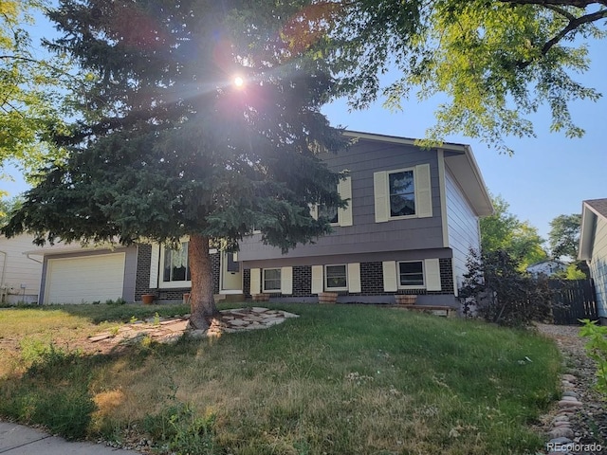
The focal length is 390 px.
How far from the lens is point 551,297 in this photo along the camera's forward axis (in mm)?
11430

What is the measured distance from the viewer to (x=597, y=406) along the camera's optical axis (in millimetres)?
3820

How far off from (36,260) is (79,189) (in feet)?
62.1

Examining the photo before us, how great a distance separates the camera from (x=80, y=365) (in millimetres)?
5562

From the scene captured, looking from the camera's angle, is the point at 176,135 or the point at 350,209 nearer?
the point at 176,135

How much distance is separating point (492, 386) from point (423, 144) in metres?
6.02

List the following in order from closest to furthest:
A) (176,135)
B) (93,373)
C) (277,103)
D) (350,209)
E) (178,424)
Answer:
(178,424) < (93,373) < (176,135) < (277,103) < (350,209)

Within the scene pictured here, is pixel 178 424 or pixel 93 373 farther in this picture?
pixel 93 373

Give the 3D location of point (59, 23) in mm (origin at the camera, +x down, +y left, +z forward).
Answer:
(-3858, 4610, 7328)

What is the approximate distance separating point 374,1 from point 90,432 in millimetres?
5809

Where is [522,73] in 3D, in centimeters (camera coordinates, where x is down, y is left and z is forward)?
(-277, -393, 699)

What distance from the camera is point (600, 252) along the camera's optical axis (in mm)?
14375

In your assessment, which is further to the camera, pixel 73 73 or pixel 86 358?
pixel 73 73

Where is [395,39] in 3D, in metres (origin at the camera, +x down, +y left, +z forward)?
(-2.84, -1.38, 5.85)

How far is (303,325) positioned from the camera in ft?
25.0

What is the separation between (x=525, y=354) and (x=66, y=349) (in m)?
7.53

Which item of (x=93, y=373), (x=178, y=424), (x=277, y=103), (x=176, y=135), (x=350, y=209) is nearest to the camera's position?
(x=178, y=424)

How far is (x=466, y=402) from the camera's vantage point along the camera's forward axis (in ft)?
12.7

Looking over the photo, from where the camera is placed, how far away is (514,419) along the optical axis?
3.46 metres

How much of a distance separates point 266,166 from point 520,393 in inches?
222

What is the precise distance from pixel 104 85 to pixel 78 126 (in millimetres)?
943

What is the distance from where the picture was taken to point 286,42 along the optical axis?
6152mm

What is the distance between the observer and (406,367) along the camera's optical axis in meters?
5.17
